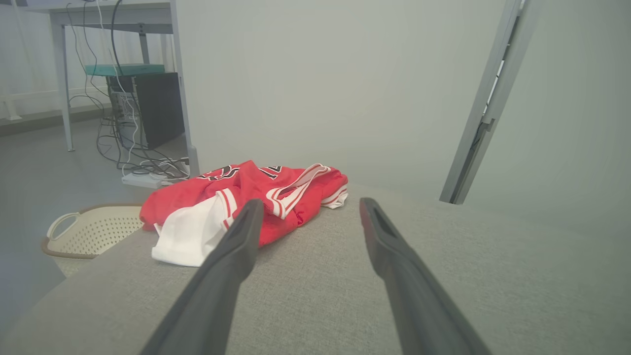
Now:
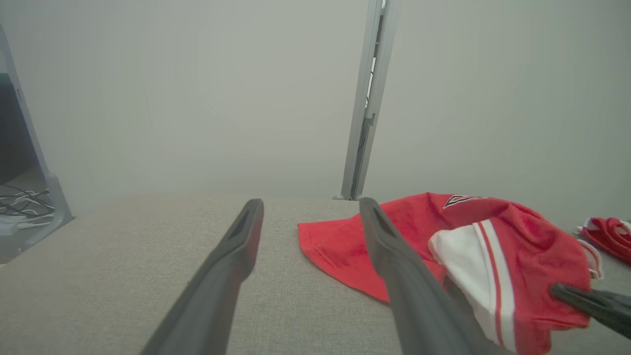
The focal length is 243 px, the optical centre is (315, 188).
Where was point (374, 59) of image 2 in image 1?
[503, 62]
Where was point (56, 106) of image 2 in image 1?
[208, 92]
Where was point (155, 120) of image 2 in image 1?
[279, 110]
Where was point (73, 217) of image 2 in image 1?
hidden
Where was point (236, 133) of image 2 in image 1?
[346, 127]
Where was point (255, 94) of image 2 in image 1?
[370, 92]
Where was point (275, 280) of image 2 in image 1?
hidden
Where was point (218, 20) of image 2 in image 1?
[348, 24]
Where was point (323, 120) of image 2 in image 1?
[434, 121]
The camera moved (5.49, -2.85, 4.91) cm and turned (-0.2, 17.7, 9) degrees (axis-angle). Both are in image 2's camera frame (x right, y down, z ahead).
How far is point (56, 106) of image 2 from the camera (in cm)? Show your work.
In image 1: (208, 92)
Lens distortion: too large to triangulate
Depth by eye ~ 61.8 cm
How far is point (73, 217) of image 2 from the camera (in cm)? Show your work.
In image 1: hidden, so can't triangulate
Depth by eye ~ 76.8 cm
